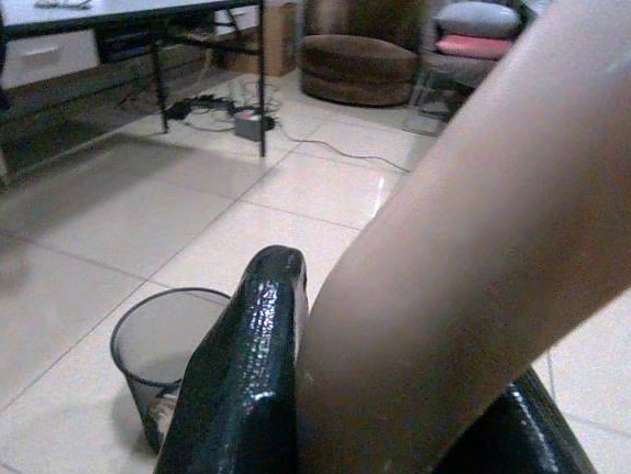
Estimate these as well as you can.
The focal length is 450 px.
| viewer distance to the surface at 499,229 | 64 millimetres |
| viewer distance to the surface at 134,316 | 756 millimetres |
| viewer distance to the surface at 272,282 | 73 millimetres |
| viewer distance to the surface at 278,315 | 68 millimetres |
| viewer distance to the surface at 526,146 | 62 millimetres |
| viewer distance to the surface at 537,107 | 63 millimetres |
